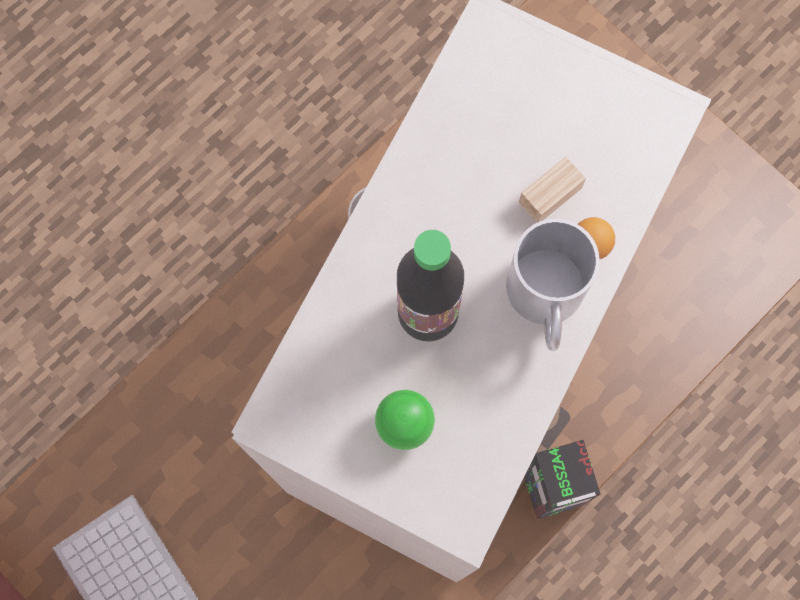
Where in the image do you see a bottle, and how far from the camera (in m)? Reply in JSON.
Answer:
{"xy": [429, 287], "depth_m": 1.103}

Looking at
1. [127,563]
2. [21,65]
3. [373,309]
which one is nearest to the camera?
[373,309]

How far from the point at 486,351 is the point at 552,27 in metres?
0.350

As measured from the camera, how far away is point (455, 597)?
5.854ft

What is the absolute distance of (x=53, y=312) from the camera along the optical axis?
263.2cm

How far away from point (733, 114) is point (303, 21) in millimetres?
933

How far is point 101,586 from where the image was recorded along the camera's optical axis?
1.777 metres

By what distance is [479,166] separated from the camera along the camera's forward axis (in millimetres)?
1307

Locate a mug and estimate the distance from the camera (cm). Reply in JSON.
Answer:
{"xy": [552, 272], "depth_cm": 127.7}

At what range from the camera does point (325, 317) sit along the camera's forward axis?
1.272 m

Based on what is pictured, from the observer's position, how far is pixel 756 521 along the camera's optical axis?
2.525 metres

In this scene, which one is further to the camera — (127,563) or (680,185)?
(680,185)

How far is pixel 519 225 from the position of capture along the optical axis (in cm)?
129.2

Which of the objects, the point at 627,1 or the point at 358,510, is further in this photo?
the point at 627,1

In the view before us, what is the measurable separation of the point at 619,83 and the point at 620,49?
0.675 m

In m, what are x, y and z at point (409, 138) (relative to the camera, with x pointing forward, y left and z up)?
(1.315, -0.010, 0.164)

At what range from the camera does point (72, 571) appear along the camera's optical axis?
1782 millimetres

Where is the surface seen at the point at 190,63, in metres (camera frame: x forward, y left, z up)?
(2.758, 0.446, 0.504)

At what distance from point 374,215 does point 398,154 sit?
0.069 metres
